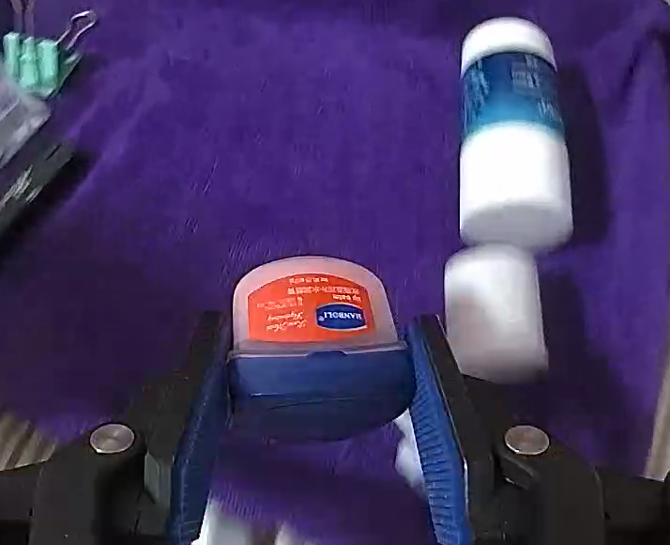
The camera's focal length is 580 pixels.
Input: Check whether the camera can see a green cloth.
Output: nope
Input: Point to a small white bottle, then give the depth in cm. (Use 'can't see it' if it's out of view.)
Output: (496, 309), 15.4 centimeters
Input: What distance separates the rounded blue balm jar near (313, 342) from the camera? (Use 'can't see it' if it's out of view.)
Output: around 10.9 centimeters
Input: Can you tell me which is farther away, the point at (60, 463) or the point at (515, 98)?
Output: the point at (515, 98)
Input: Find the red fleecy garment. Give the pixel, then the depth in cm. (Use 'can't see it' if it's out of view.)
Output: can't see it
